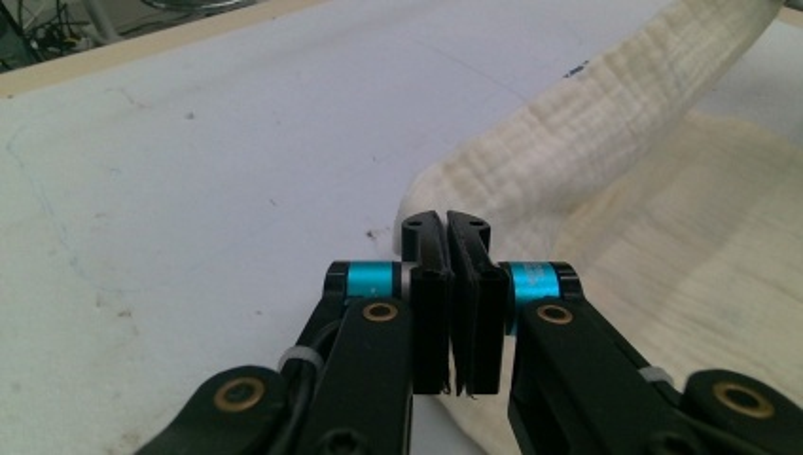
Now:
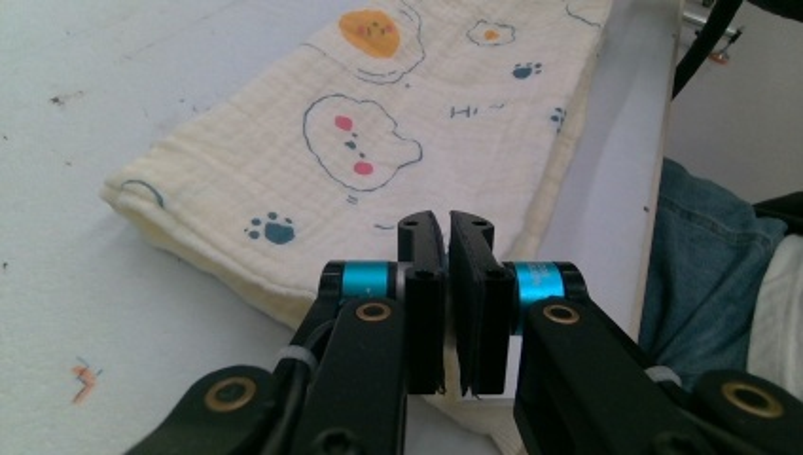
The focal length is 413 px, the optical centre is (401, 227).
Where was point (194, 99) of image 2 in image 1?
hidden
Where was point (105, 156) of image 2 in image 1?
hidden
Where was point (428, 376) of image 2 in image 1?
on the gripper
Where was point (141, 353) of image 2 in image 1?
out of view
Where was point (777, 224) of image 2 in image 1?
out of view
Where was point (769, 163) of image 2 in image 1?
out of view
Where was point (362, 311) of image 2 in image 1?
on the gripper
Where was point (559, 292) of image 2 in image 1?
on the gripper
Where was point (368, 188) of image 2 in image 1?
hidden
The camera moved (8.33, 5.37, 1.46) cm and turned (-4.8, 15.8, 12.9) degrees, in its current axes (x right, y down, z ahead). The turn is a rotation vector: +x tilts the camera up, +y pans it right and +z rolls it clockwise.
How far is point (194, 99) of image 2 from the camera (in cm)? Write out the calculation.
Match in image 1: hidden, so can't triangulate
Estimated depth ≈ 19.7 cm
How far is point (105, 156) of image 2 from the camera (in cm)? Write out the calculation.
Match in image 1: hidden, so can't triangulate
Estimated depth ≈ 16.9 cm
